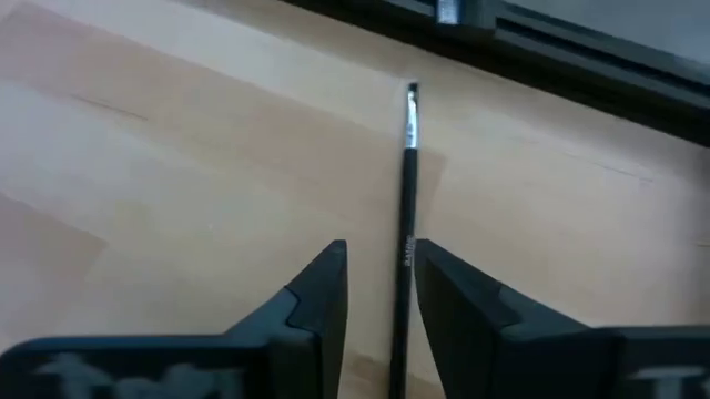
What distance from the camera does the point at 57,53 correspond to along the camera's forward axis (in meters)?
0.172

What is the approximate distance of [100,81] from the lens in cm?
16.7

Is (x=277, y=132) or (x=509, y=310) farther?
(x=277, y=132)

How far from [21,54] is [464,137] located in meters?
0.212

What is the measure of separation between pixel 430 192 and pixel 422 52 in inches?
2.98

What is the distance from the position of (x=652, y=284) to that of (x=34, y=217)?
9.73 inches

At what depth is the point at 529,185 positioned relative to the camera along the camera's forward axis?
0.156 meters

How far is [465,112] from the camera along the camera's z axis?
0.553 ft

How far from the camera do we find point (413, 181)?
15.2 centimetres

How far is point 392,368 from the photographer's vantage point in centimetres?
12.7

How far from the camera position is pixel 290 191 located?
0.495ft

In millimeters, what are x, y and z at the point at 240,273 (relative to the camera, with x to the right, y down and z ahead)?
(-43, 29, 138)

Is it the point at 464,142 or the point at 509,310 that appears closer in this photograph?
the point at 509,310

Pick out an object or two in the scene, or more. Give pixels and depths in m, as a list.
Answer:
- thin dark makeup brush (405, 190): 0.151 m

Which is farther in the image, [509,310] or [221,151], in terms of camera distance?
[221,151]

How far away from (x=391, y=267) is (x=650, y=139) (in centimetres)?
13.7

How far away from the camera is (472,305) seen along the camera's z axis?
0.068 meters

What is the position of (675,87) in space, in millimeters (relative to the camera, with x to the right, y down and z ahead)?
(147, -50, 163)
